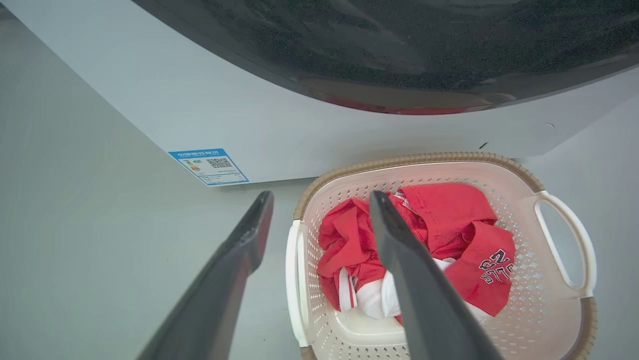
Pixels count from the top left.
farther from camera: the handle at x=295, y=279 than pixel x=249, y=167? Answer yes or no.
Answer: no
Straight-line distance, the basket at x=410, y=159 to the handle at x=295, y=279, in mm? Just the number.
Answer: 184
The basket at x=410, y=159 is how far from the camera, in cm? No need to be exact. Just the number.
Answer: 29
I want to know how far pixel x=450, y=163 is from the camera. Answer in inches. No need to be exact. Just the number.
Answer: 11
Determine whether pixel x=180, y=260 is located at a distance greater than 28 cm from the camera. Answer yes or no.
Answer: yes
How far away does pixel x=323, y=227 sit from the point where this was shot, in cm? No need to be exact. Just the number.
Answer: 33
